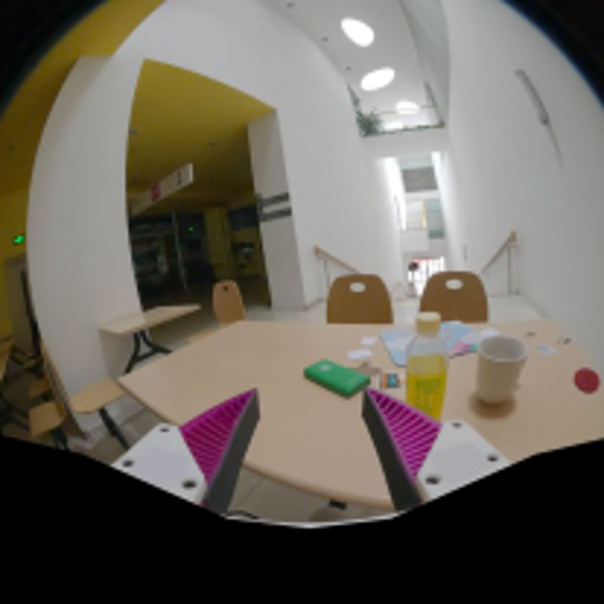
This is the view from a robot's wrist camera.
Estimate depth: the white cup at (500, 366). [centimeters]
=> 26.5
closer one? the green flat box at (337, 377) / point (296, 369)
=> green flat box at (337, 377)
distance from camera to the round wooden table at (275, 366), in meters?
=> 0.621
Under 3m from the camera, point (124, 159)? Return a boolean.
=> True
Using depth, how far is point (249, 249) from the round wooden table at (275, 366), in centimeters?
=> 827.1
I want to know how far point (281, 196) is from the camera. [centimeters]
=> 348.2
